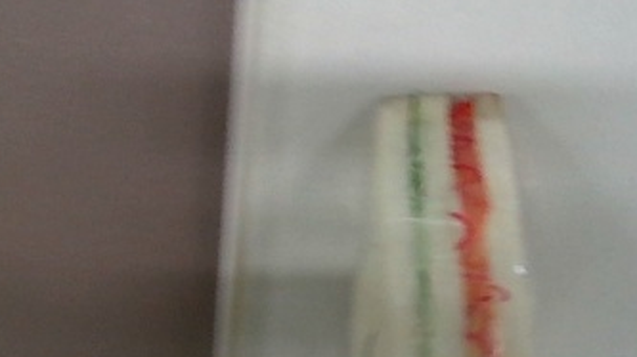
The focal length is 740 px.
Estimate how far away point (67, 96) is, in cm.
29.3
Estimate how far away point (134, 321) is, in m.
0.324
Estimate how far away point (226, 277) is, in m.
0.317
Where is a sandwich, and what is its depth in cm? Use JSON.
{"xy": [448, 289], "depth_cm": 24.8}
